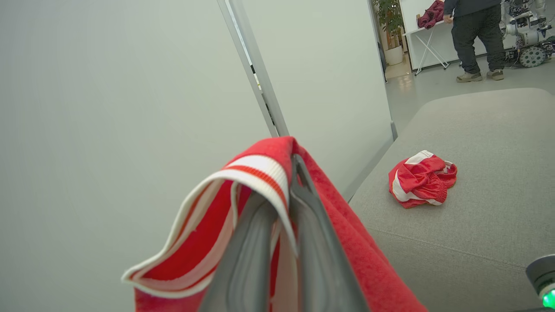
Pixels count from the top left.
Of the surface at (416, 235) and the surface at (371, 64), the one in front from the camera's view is the surface at (416, 235).
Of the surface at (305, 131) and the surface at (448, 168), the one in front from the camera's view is the surface at (448, 168).
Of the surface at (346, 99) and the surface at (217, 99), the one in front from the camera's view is the surface at (217, 99).
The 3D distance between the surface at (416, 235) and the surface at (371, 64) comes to 108 cm.
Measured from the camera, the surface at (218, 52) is 61 cm away.
